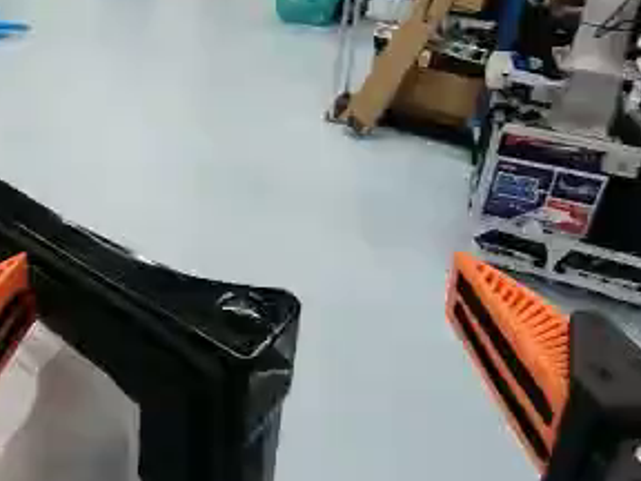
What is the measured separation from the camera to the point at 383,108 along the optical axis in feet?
7.566

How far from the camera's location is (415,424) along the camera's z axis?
117.6 cm

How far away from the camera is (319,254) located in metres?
1.589

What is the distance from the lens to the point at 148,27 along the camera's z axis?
3576 millimetres

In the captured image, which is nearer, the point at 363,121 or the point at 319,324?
the point at 319,324

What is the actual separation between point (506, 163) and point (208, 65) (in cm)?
208.5

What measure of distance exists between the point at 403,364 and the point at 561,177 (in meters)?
0.631

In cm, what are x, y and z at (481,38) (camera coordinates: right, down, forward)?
(73.2, -92.6, 244.9)

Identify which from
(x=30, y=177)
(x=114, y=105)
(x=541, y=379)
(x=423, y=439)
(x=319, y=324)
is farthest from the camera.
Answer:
(x=114, y=105)

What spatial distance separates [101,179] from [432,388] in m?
1.205

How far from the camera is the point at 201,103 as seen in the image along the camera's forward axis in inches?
97.27

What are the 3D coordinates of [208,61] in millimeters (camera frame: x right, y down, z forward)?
(-681, -1096, 3079)

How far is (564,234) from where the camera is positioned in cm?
152.9

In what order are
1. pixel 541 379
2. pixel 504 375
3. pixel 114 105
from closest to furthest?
pixel 541 379, pixel 504 375, pixel 114 105

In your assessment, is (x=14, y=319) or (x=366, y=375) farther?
(x=366, y=375)

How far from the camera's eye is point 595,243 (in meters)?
1.534

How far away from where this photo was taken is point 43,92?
2328mm

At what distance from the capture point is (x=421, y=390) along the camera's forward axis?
49.24 inches

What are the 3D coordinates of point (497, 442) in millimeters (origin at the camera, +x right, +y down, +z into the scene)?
(333, 380, 1184)

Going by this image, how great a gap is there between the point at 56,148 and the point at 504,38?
1762 mm

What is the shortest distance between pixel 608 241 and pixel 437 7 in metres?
1.102

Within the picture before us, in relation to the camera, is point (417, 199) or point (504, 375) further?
point (417, 199)

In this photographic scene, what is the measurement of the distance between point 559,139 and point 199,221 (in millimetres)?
1011
